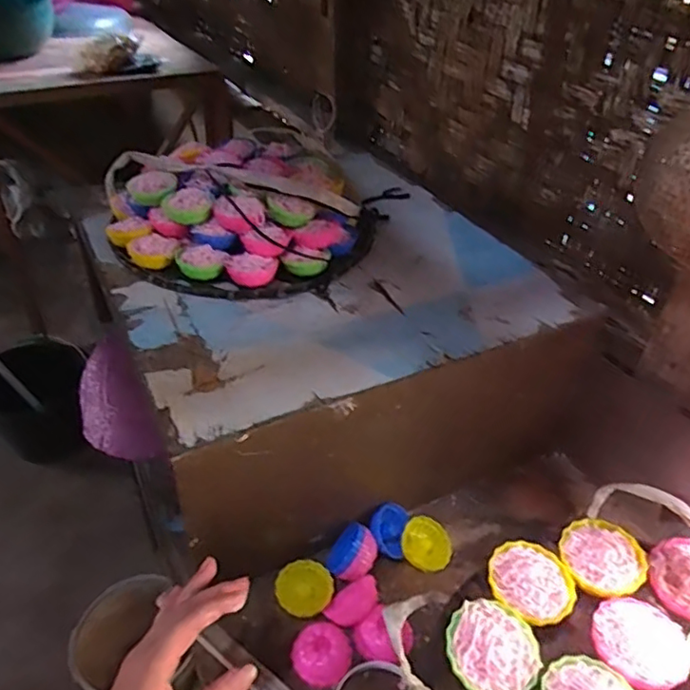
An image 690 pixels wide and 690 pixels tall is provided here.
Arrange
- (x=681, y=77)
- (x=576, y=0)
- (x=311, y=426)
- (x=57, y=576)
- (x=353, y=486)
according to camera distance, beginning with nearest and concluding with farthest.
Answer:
(x=311, y=426), (x=353, y=486), (x=681, y=77), (x=576, y=0), (x=57, y=576)

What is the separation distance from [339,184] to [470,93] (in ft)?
1.31

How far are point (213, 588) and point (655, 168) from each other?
568mm

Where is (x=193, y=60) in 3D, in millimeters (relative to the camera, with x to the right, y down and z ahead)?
(-451, -847, 1748)

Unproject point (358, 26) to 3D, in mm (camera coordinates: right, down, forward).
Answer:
(30, -692, 1274)

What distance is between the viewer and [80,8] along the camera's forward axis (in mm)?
2002

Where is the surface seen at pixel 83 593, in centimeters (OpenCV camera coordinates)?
(-58.5, 55.6, 131.3)

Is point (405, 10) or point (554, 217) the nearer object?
point (554, 217)

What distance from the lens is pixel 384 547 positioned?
26.48 inches

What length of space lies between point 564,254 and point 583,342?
0.33 meters

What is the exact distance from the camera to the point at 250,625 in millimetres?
621

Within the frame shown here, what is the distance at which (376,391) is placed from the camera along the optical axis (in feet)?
1.90

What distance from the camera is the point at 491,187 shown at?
111.3 cm

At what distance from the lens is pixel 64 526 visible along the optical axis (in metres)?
1.48

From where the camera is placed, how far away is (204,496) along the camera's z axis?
21.54 inches

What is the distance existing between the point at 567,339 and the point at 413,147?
2.397 ft

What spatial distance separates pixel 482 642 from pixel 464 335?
1.119ft

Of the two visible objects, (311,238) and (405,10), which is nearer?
(311,238)

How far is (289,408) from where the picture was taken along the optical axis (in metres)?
0.55

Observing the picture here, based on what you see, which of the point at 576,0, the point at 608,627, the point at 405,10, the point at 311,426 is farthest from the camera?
the point at 405,10

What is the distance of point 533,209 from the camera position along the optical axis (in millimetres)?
1025

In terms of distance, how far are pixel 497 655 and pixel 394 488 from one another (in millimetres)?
321

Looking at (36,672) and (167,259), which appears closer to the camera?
(167,259)
